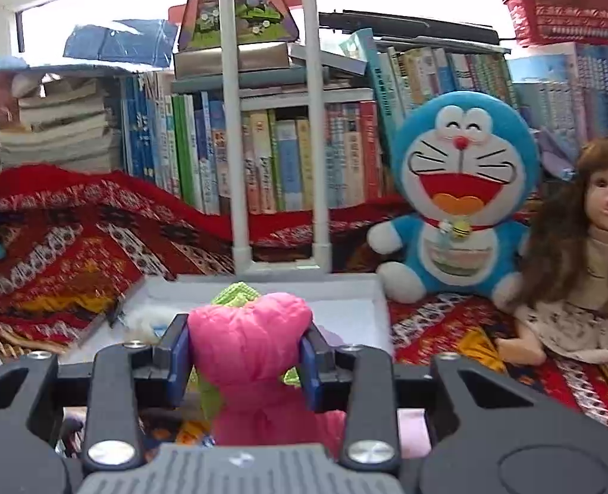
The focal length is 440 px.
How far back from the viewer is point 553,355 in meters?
0.381

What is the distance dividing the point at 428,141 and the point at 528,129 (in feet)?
0.382

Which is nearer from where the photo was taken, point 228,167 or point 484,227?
point 484,227

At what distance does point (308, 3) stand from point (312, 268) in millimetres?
351

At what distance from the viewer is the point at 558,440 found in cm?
5.7

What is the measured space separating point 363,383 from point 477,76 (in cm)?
62.2

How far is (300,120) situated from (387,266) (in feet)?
0.768

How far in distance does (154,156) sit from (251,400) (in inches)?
20.10

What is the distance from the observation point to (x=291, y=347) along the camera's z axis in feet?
0.392

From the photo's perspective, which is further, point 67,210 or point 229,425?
point 67,210

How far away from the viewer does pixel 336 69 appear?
21.87 inches

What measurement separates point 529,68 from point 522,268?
0.342 meters

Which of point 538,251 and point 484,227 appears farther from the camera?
point 484,227

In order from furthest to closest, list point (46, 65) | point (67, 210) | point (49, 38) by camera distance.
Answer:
1. point (49, 38)
2. point (67, 210)
3. point (46, 65)

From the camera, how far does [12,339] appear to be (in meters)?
0.434

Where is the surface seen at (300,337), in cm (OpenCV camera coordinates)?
(-0.1, 2.5, 12.2)

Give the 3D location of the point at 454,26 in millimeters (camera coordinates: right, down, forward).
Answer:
(237, -323, 581)

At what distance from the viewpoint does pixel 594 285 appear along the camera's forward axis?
1.209ft

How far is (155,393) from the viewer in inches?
3.68

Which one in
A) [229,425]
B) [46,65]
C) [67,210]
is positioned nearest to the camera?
[229,425]

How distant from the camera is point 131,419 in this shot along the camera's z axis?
65 millimetres

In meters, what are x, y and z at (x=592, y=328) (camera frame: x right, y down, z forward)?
(0.288, 0.083, 0.366)

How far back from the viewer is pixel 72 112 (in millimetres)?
541
